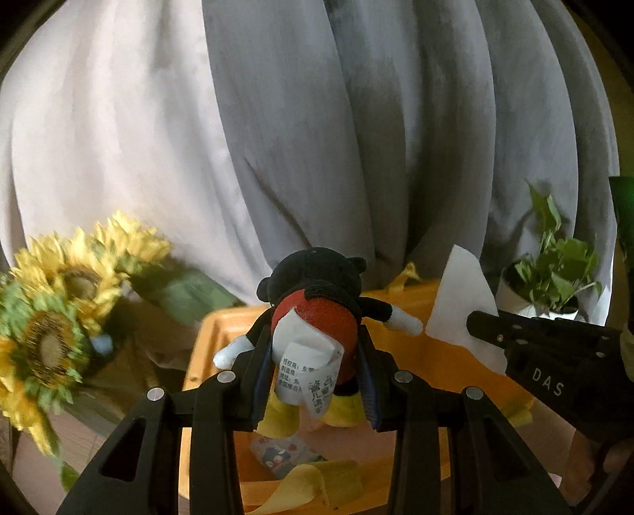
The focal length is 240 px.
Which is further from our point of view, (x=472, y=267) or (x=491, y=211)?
(x=491, y=211)

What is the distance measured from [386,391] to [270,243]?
28.9 cm

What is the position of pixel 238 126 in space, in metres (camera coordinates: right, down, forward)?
(-0.090, -0.171, 0.245)

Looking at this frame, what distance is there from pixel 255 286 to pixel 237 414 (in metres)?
0.246

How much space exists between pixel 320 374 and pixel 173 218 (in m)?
0.226

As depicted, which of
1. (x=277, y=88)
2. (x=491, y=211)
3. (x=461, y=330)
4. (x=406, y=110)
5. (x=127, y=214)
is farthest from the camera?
(x=491, y=211)

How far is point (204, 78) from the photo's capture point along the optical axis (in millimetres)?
215

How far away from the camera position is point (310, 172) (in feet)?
0.745

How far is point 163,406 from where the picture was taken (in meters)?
0.057

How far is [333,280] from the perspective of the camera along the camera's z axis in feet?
0.440

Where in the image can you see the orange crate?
(402, 302)

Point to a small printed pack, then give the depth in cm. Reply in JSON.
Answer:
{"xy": [277, 456], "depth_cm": 18.3}

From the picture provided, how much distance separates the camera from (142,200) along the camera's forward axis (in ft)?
0.686

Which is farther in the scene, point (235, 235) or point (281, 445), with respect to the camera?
point (235, 235)

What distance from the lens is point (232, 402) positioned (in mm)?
67

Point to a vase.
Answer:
[60, 317]

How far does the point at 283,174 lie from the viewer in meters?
0.241

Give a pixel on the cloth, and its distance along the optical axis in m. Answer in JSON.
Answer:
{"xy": [464, 305], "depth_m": 0.150}

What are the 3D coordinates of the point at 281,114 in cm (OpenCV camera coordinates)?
(-3.1, -14.9, 19.9)

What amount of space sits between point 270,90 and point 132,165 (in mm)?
164

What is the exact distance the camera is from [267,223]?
32.1cm
